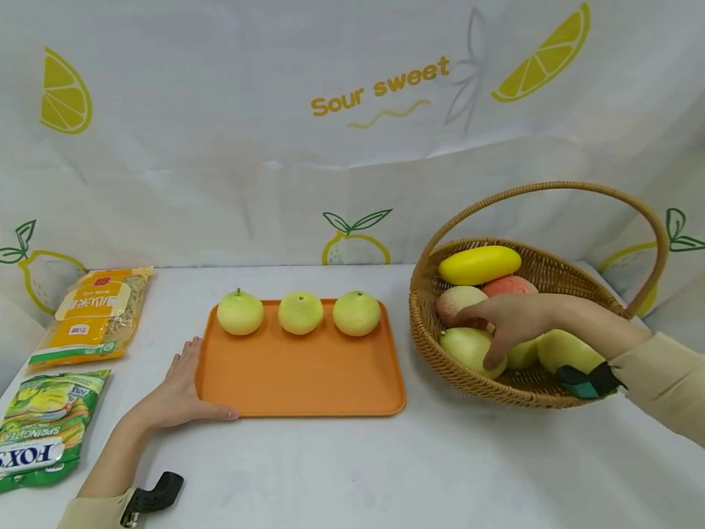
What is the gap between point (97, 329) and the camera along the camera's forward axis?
0.503 metres

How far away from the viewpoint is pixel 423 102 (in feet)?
1.478

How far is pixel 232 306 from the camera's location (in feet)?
1.643

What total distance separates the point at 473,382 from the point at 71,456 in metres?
0.490

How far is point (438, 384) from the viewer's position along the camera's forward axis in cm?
51.8

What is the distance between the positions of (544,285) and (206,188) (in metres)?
0.561

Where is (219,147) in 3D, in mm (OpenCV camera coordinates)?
(-191, -187, 471)

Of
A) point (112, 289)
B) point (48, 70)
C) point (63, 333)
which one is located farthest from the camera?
point (112, 289)

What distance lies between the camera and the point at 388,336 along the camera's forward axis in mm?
561

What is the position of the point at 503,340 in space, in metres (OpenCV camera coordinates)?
(0.170, 0.097, 0.424)

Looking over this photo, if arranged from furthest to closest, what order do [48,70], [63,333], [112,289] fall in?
[112,289], [63,333], [48,70]

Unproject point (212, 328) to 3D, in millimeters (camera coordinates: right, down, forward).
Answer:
(-233, 119, 545)

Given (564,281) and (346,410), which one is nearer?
(346,410)

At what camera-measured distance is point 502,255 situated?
55.7cm

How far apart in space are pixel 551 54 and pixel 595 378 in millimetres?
425

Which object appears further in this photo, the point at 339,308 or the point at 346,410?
the point at 339,308

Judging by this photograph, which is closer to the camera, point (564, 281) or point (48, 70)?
point (48, 70)

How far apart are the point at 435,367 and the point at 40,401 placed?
530mm

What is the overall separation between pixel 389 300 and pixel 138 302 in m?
0.445

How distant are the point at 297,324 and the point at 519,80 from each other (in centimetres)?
47.5

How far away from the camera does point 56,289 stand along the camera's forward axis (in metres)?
0.577

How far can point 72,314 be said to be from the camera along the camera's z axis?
0.515 metres

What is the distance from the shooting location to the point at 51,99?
15.08 inches
